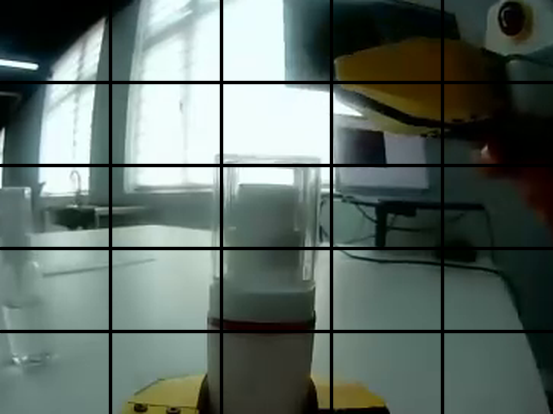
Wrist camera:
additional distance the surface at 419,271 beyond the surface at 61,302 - 20 centimeters
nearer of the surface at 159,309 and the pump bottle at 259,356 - the pump bottle at 259,356
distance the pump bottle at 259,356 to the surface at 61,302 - 34 centimeters
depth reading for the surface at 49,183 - 304 centimeters
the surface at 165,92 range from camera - 195 centimeters
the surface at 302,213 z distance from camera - 8 centimeters
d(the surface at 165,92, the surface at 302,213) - 215 centimeters
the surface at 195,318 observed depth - 29 centimeters
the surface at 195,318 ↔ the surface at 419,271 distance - 39 centimeters
